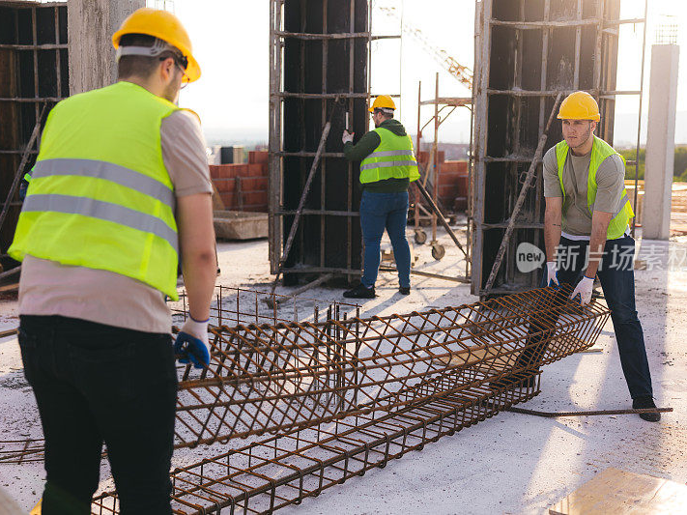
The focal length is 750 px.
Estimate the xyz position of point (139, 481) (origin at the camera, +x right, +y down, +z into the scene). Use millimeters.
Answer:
(-614, 675, 2252)

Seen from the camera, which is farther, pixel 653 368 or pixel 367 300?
pixel 367 300

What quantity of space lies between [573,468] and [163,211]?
3.07 m

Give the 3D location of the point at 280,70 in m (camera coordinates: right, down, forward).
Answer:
(-0.80, -2.39, 9.52)

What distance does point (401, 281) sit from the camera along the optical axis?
937 cm

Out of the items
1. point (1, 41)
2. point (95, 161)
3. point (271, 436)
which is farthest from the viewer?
point (1, 41)

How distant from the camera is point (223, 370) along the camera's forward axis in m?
6.23

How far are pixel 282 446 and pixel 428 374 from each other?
106 centimetres

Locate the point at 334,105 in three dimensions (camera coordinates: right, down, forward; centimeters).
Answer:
(-11, -199, 982)

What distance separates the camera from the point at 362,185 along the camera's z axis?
32.3 ft

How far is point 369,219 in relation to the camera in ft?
29.5

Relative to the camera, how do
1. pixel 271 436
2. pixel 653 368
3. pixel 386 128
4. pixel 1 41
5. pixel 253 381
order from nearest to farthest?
pixel 253 381, pixel 271 436, pixel 653 368, pixel 386 128, pixel 1 41

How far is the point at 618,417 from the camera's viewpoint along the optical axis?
5132mm

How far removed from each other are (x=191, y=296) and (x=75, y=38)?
3.40 m

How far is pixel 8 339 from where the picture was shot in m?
6.93

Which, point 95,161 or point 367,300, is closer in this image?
point 95,161

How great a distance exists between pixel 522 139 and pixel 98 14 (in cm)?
534

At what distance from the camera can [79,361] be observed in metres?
2.14

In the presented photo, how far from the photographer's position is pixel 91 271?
7.08 feet

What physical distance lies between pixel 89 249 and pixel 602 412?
4079 mm

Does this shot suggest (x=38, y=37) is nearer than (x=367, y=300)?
No

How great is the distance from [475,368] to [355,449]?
1.24 m

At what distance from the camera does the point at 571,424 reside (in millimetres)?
5011
